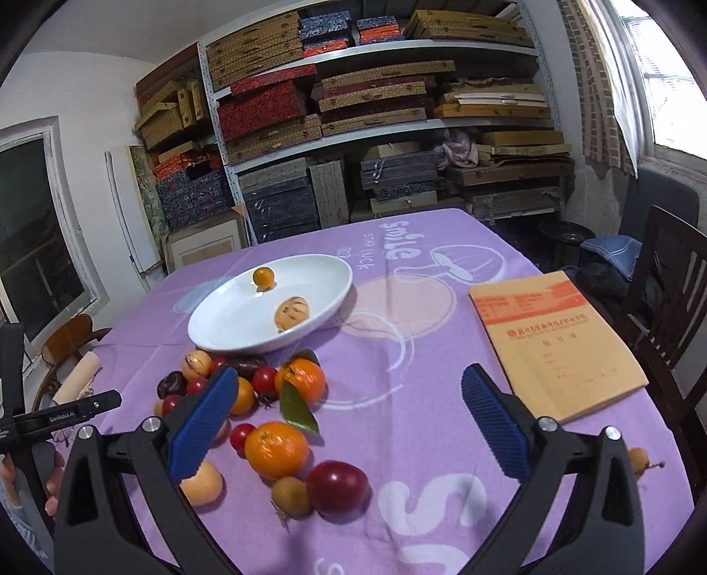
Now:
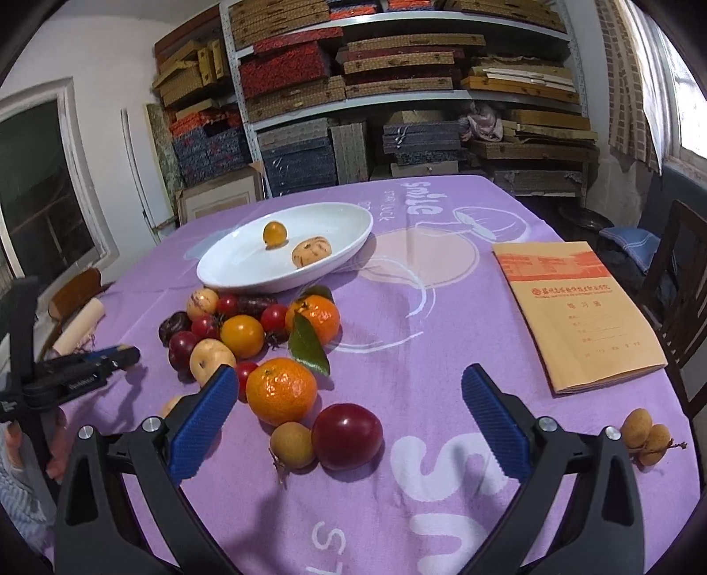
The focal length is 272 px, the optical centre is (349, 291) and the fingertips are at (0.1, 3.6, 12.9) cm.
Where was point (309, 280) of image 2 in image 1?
[294, 339]
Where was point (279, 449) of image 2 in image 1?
[279, 501]
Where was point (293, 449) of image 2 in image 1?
[292, 501]
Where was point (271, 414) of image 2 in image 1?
[269, 470]
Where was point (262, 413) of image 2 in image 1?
[261, 470]
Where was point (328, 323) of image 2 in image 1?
[314, 385]
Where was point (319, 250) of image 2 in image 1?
[296, 314]
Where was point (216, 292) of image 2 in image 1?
[208, 354]
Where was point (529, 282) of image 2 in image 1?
[504, 324]
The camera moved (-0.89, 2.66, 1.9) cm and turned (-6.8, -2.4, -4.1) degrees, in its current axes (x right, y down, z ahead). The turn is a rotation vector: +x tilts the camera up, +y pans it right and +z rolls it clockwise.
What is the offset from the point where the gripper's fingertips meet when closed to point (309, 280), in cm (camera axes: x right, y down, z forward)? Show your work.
Match in image 1: (294, 339)
Lens distortion: too large to triangulate
Estimated depth ≈ 28.7 cm
Right of the camera = (x - centre x) × depth / focal length = (309 - 349) × 28.7 / 272 = -4.2 cm
Down from the camera = (y - centre y) × depth / focal length = (280 - 291) × 28.7 / 272 = -1.2 cm
From the fingertips = (right, down, depth) - fingertips = (-4.2, -1.2, 28.7) - (0.1, 3.6, 12.9) = (-4.3, -4.8, 15.8) cm
Between the fingers? no
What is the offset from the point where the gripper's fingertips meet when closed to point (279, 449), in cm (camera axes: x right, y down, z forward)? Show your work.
Match in image 1: (279, 501)
Lens distortion: too large to triangulate
Estimated depth ≈ 13.6 cm
Right of the camera ≈ -4.1 cm
Down from the camera ≈ 9.3 cm
From the fingertips = (right, down, depth) - fingertips = (-4.1, 9.3, 13.6) - (0.1, 3.6, 12.9) = (-4.2, 5.7, 0.7) cm
Between the fingers? no
